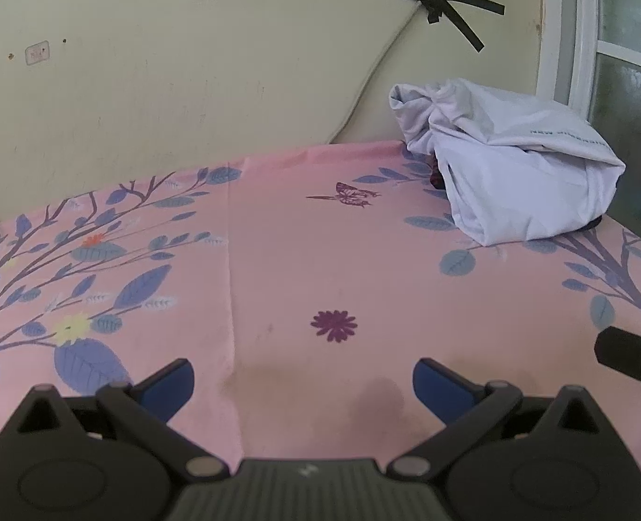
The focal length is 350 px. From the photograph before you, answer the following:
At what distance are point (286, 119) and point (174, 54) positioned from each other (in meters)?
0.165

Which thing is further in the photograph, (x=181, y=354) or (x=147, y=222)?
(x=147, y=222)

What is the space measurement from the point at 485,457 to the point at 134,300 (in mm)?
221

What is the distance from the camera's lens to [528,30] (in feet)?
1.399

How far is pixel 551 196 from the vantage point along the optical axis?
27.3 cm

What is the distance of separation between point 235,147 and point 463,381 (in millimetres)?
392

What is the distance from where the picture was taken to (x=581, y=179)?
0.278 m

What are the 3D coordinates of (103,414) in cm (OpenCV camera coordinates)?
(-5.9, 4.1, 7.5)

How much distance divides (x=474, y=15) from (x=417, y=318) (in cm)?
48.9

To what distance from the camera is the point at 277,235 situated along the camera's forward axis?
0.936ft

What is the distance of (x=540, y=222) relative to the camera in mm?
275

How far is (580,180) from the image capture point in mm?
278

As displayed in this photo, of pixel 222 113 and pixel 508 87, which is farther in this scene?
pixel 508 87

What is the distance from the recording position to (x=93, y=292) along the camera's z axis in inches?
8.54

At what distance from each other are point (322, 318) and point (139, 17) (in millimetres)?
383

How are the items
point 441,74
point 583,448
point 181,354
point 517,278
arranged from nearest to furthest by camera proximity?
1. point 583,448
2. point 181,354
3. point 517,278
4. point 441,74

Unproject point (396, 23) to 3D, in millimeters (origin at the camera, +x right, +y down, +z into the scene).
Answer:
(103, -319, 380)

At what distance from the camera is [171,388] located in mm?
109

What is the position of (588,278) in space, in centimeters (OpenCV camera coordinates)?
(22.9, 1.2, 23.2)

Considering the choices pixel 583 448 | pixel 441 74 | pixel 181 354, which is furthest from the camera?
pixel 441 74

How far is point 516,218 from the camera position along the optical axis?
0.276 m

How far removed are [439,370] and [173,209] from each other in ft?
1.031

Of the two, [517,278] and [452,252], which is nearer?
[517,278]
